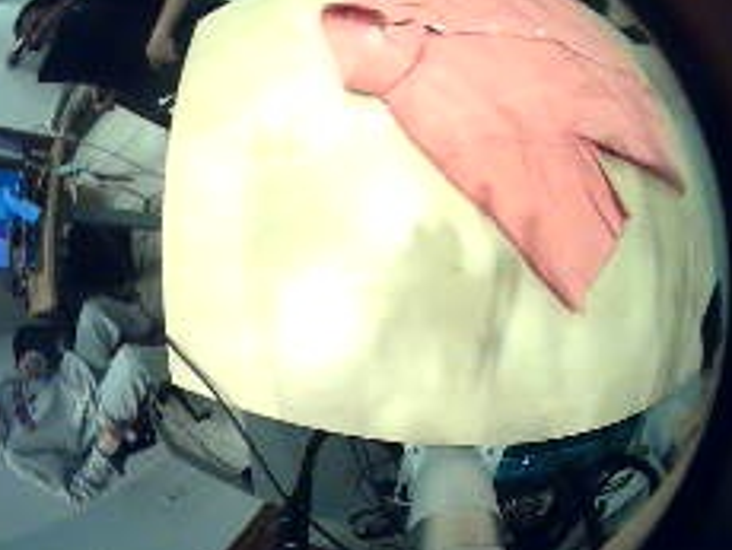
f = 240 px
What is the distance between the camera and the spot at pixel (253, 360)?
Approximately 259 mm
Give the depth of the spot at pixel (163, 116) relative to the camera.
Approximately 856 mm
The spot at pixel (179, 459) is how far from the camera?
Approximately 1100 mm
Give the depth of the spot at pixel (408, 77) relative to the camera.
Approximately 213 mm
What distance separates the spot at pixel (167, 294) from the camera?
Approximately 280 mm
